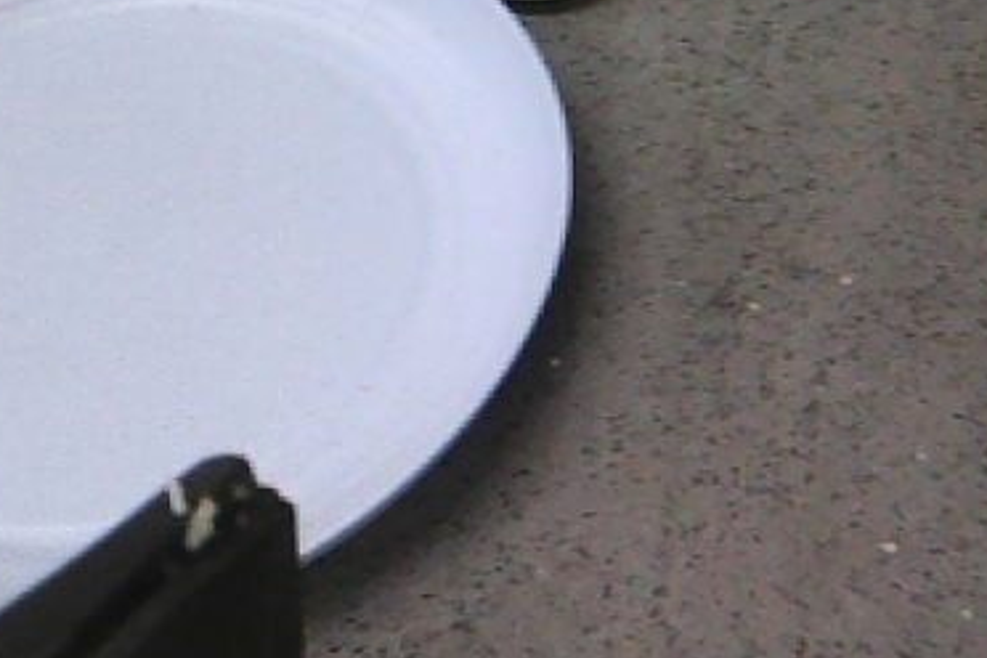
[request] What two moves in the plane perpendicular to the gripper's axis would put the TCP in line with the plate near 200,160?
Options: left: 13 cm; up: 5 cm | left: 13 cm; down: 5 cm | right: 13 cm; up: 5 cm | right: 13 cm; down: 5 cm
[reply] left: 13 cm; down: 5 cm
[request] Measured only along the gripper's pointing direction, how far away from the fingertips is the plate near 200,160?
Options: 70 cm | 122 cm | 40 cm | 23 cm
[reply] 23 cm
